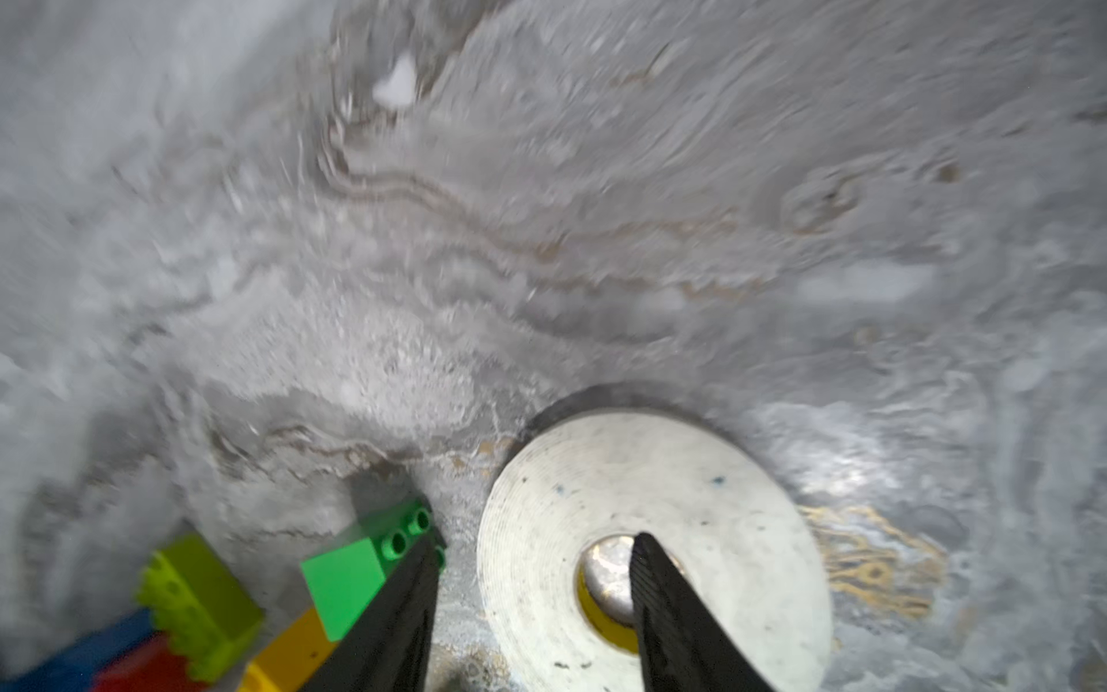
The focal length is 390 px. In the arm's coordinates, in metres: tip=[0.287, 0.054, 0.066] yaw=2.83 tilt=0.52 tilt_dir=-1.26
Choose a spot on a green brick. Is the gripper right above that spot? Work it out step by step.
Green brick: pixel (354, 568)
Where the gripper would land: (580, 484)
Offset right in the image ≈ -0.083 m
Offset up in the image ≈ -0.034 m
Image right, in the arm's axes = (cos(yaw), sin(yaw)) = (cos(2.83), sin(2.83)) = (-0.952, 0.307)
Image up, in the arm's axes = (-sin(yaw), cos(yaw)) = (-0.307, -0.952)
Move = offset right * image right + offset up * image up = -0.083 * (-0.952, 0.307) + (-0.034) * (-0.307, -0.952) = (0.089, 0.007) m
New position = tip + move = (0.287, 0.054) + (0.089, 0.007) = (0.376, 0.061) m
Length of the move = sqrt(0.089^2 + 0.007^2) = 0.089 m
Lined up (within 0.02 m)? 0.089 >= 0.02, so no
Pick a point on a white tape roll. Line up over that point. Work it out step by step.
White tape roll: pixel (658, 478)
Where the gripper would land: (580, 484)
Offset right in the image ≈ 0.027 m
Offset up in the image ≈ 0.005 m
Image right, in the arm's axes = (cos(yaw), sin(yaw)) = (cos(2.83), sin(2.83)) = (-0.952, 0.307)
Image up, in the arm's axes = (-sin(yaw), cos(yaw)) = (-0.307, -0.952)
Move = offset right * image right + offset up * image up = 0.027 * (-0.952, 0.307) + 0.005 * (-0.307, -0.952) = (-0.027, 0.004) m
New position = tip + move = (0.287, 0.054) + (-0.027, 0.004) = (0.260, 0.058) m
Length of the move = sqrt((-0.027)^2 + 0.004^2) = 0.027 m
Lined up before the move (within 0.02 m)? 0.027 >= 0.02, so no
